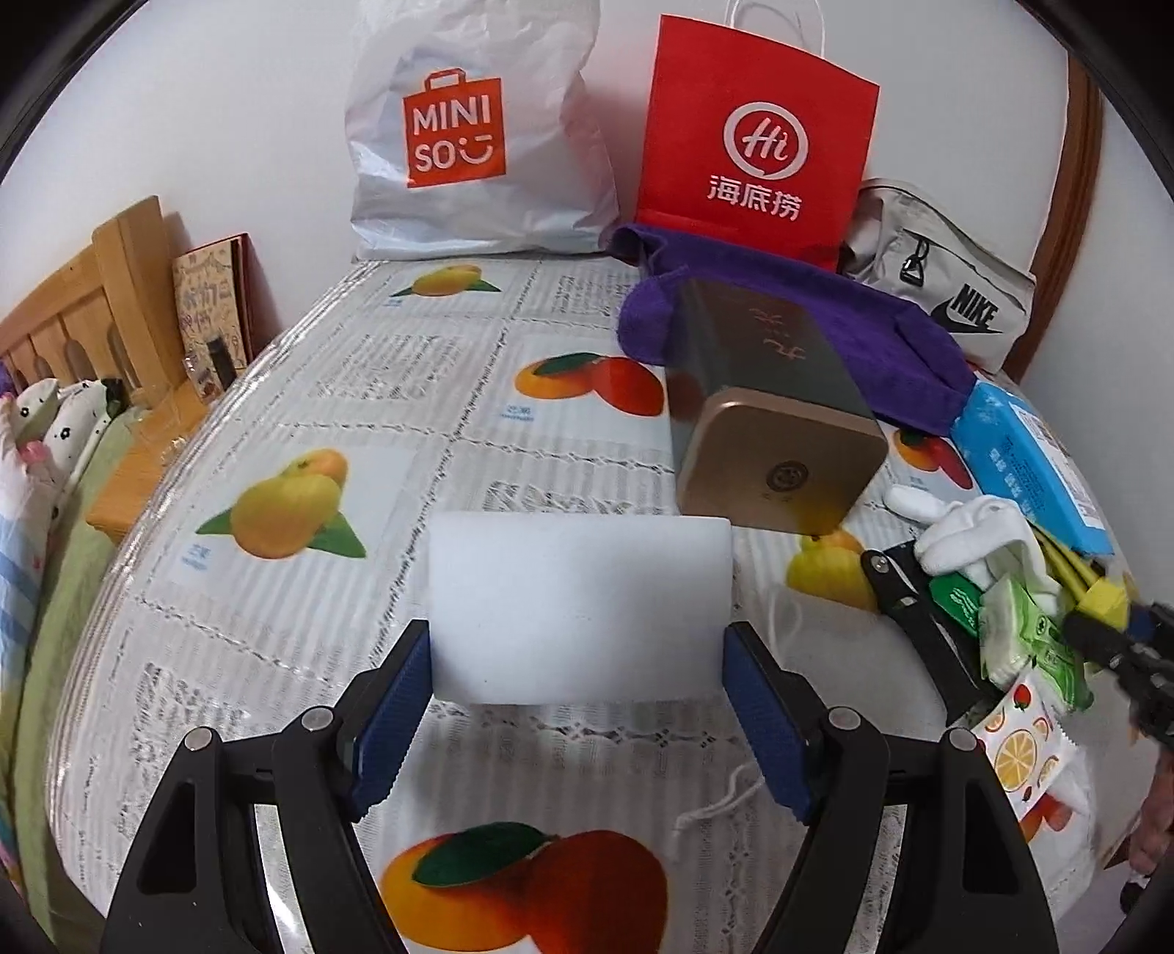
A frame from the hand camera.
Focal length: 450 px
Suppose the left side of the image were blacked out. Would the bronze rectangular box at pixel column 780, row 442 be hidden? -> no
Does the right side of the frame lie nearer to the bronze rectangular box at pixel column 780, row 442 than the left side does? -> yes
